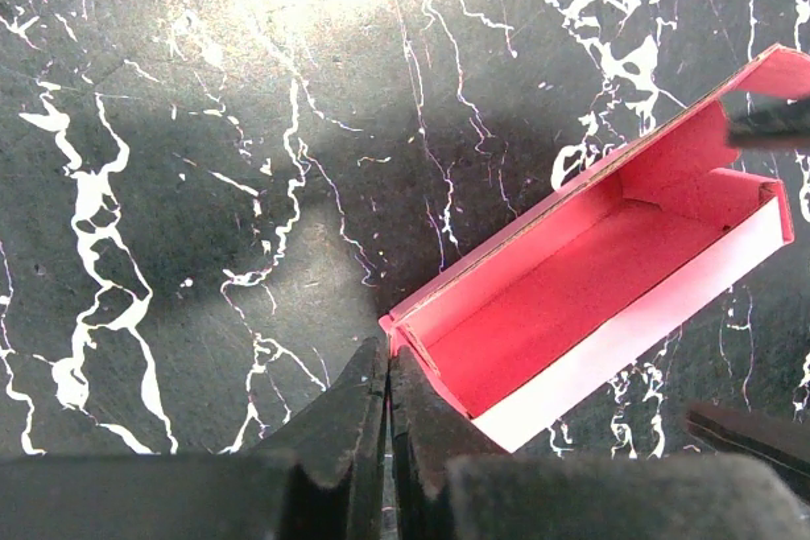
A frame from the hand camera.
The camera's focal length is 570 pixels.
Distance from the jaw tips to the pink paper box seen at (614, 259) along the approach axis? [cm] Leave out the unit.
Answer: 5.9
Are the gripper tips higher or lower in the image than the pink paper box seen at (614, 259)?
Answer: lower
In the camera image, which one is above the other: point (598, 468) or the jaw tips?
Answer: the jaw tips
